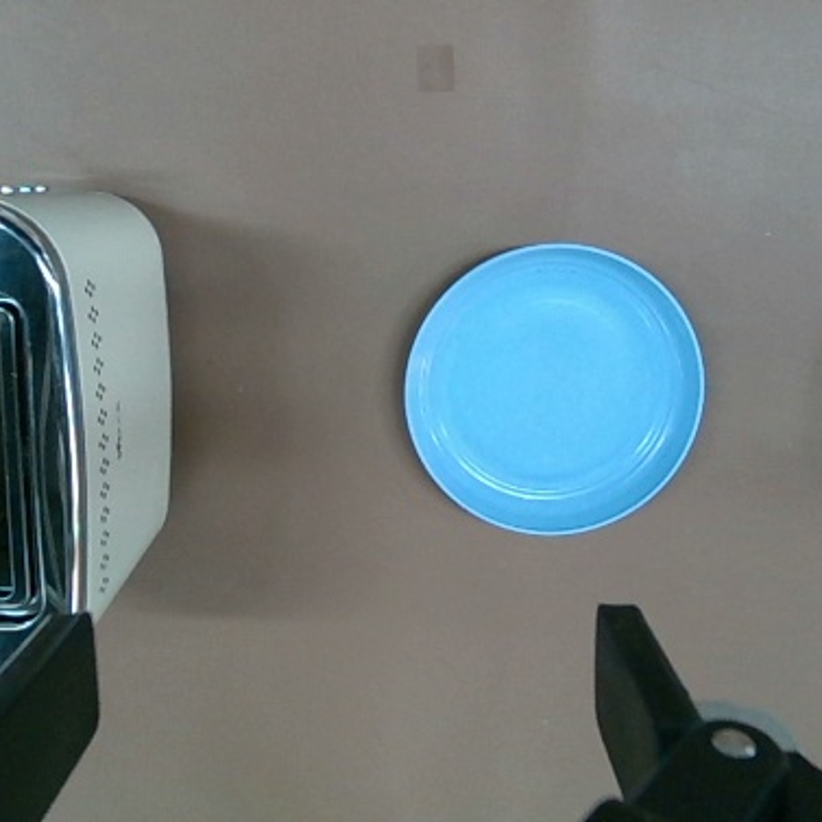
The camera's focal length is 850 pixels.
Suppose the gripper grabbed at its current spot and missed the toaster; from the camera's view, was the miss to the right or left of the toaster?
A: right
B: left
A
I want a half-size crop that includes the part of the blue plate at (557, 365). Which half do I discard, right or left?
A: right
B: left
B
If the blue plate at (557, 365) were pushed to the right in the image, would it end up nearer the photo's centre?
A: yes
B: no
B
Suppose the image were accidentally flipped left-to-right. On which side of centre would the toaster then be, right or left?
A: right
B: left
A
